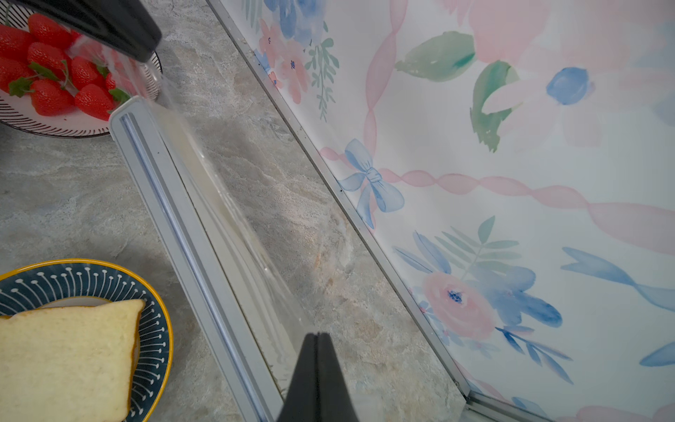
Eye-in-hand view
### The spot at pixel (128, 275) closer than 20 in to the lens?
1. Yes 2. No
1

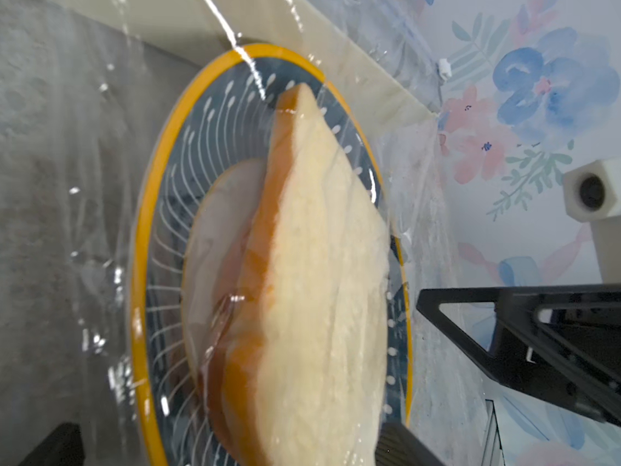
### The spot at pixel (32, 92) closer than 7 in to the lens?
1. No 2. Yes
2

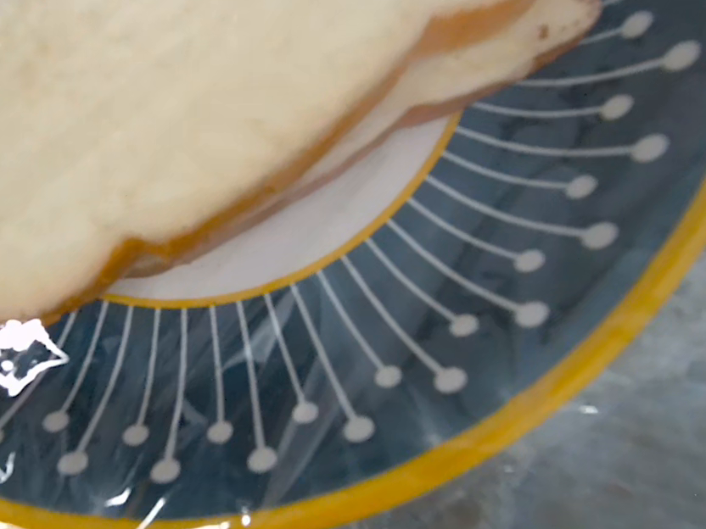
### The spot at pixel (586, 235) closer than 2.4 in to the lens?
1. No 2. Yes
1

